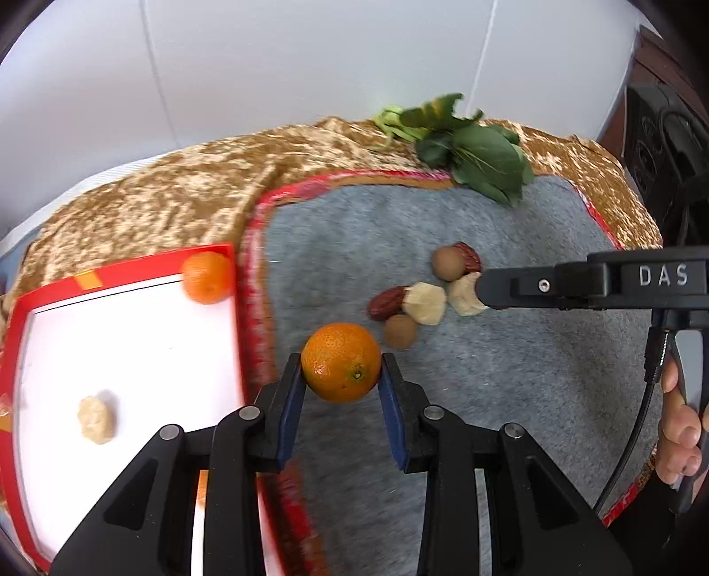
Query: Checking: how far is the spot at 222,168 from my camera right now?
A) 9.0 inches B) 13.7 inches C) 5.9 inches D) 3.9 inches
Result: A)
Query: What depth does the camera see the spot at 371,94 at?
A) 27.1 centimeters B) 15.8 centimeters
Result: A)
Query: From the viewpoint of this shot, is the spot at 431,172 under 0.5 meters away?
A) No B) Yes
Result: B)
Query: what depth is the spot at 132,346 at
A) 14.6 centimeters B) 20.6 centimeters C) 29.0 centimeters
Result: A)
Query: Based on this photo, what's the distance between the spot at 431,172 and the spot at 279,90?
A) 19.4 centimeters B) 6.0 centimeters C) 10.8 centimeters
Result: A)
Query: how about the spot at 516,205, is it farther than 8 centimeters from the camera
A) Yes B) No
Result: A)
